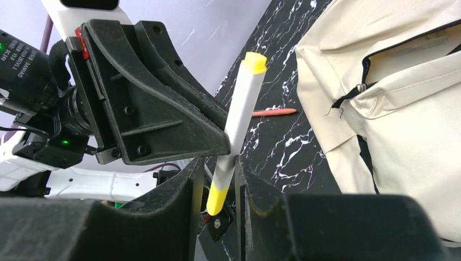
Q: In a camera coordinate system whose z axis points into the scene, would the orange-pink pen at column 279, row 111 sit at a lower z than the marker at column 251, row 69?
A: No.
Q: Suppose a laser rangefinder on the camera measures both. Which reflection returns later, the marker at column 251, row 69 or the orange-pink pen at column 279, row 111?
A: The orange-pink pen.
